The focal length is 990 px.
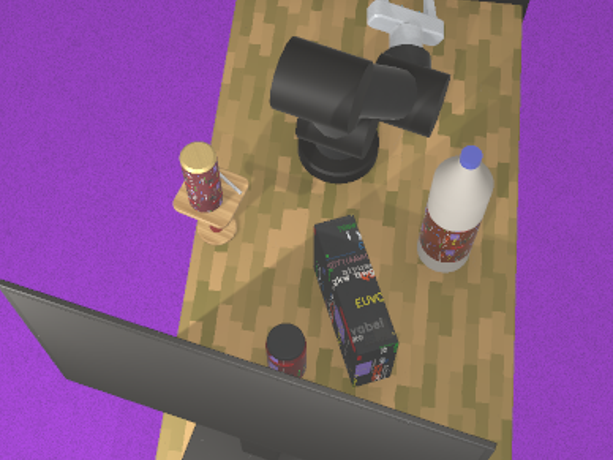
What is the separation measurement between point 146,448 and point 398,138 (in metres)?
1.136

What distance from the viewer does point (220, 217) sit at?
153.3 cm

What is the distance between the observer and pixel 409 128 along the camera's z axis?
5.226 feet

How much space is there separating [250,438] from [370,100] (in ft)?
1.673

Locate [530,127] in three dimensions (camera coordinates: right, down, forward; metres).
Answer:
(0.644, -0.296, 2.845)

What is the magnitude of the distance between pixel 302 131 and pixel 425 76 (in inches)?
8.58

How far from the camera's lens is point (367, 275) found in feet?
4.757

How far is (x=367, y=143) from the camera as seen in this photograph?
1622 millimetres

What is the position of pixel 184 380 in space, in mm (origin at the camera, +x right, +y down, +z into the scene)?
(-146, 179, 1188)

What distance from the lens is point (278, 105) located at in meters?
1.382

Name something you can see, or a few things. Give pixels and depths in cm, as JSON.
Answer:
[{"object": "jar", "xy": [286, 350], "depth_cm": 144.1}, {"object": "can", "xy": [201, 176], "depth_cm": 142.6}, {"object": "bottle", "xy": [454, 211], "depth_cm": 143.2}]

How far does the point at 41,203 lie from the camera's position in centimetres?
273.6

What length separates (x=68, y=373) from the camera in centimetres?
137.0

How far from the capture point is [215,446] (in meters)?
1.495
